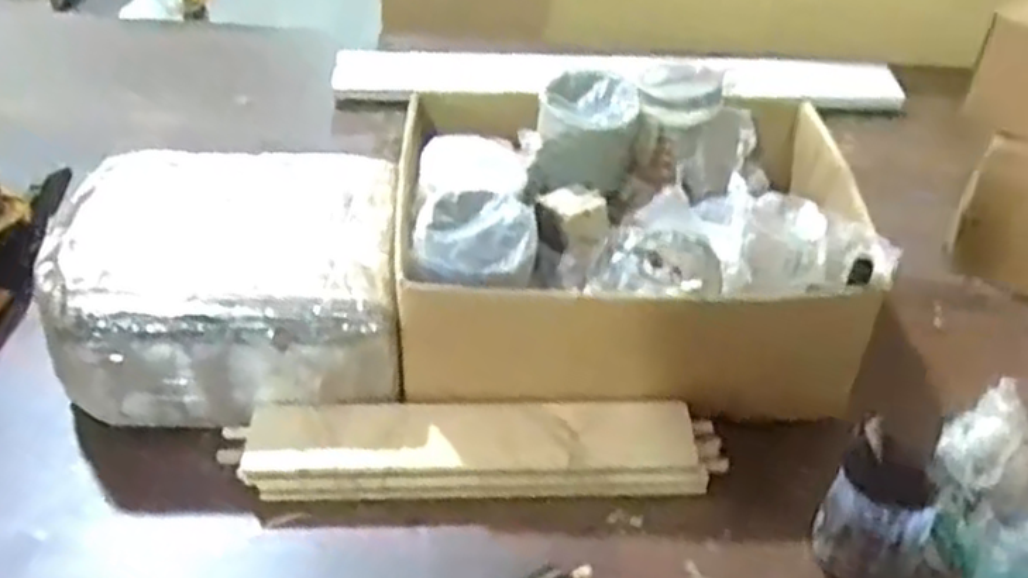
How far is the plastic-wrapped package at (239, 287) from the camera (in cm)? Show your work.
Endpoints: (35, 287), (393, 287)
Physical size ≈ 25.3 cm
Apparent size = 393 - 35 = 358 px
Focal length ≈ 990 px
Depth = focal length · physical size / apparent size = 990 · 25.3 / 358 = 70.0 cm
